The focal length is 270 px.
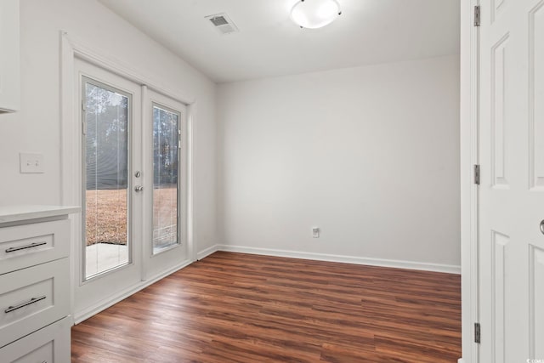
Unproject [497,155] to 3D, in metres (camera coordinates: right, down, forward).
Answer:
(0.92, -0.10, 1.10)

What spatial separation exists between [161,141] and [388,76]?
2.81 m

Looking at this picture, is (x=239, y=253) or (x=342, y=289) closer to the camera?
(x=342, y=289)

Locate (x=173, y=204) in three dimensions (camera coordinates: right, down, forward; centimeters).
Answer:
(-119, 28, 326)

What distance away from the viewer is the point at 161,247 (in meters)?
3.04

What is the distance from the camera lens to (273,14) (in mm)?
2338

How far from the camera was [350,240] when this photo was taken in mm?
3447

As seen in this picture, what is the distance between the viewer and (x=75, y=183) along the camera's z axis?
2.00m

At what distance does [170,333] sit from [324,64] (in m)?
3.20

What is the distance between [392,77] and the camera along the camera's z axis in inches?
129

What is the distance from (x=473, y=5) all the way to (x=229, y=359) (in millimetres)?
2248

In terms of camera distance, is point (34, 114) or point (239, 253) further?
point (239, 253)

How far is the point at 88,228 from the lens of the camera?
2.21 metres

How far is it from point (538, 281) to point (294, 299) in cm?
179

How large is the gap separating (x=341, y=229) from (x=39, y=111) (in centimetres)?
316

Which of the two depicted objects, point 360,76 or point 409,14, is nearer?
point 409,14

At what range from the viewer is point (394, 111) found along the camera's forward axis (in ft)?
10.7

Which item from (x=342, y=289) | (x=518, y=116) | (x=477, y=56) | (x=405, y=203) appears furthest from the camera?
(x=405, y=203)

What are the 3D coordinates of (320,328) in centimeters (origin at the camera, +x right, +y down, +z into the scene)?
(34, 104, 190)

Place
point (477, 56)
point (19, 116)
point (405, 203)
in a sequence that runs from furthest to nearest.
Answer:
point (405, 203)
point (19, 116)
point (477, 56)

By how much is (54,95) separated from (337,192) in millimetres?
2949

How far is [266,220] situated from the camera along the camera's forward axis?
12.5ft

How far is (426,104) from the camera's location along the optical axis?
3.15 meters
